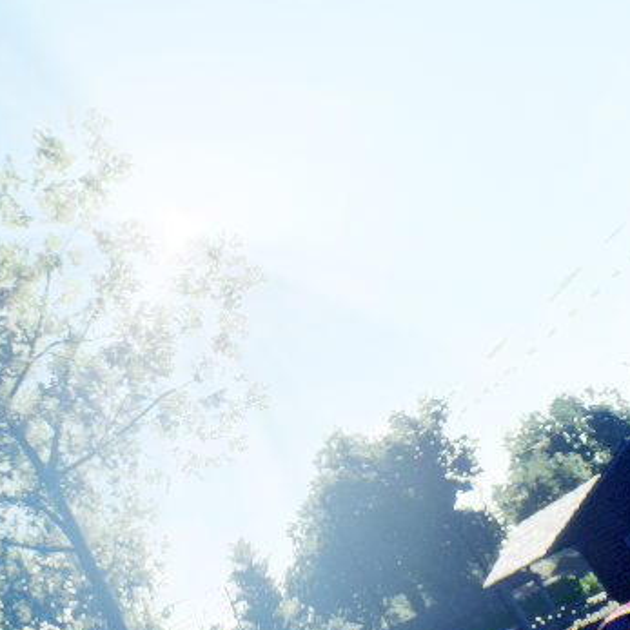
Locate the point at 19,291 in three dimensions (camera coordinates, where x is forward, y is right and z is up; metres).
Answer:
(17.05, -9.05, 0.64)

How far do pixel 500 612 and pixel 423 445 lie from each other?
94.9ft

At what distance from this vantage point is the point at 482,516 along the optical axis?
2840 inches

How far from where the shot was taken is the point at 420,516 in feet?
219

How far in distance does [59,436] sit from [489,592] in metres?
60.4

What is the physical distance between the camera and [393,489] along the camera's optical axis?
259 ft

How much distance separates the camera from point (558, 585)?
57.0 metres

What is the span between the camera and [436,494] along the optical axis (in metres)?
70.7

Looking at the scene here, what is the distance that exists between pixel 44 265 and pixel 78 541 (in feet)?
30.2

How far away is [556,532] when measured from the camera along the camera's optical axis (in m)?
28.6

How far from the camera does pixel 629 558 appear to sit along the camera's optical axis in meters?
25.4

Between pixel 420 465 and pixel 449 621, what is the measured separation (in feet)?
64.4

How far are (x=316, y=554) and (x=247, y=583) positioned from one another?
9975 millimetres

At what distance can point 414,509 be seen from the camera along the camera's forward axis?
67339mm

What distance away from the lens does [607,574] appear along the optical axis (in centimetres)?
2601

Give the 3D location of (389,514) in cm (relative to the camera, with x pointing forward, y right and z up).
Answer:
(7616, 974, -2714)

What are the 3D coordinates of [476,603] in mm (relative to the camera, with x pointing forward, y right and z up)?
(64747, 18284, -33320)
